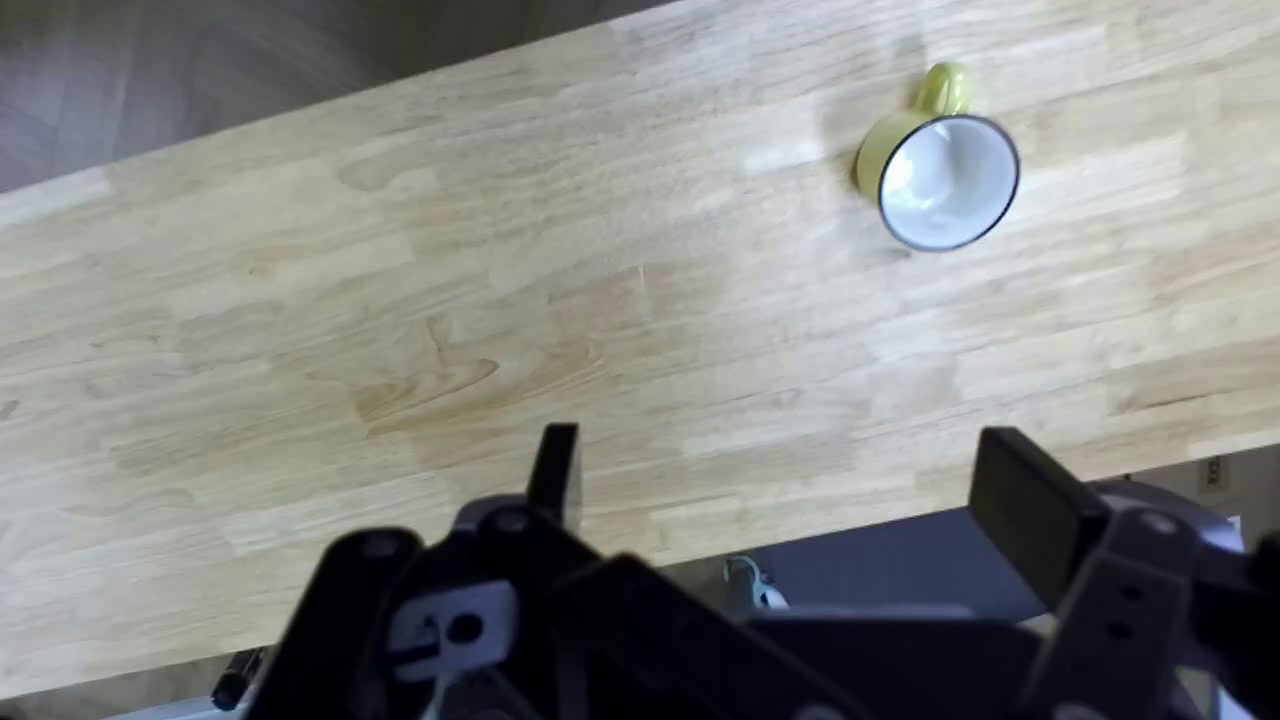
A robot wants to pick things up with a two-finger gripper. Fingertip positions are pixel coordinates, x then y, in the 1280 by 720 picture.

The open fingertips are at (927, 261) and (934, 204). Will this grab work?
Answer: Yes

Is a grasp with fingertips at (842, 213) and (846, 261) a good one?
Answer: No

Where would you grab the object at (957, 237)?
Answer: [[912, 256], [915, 206]]

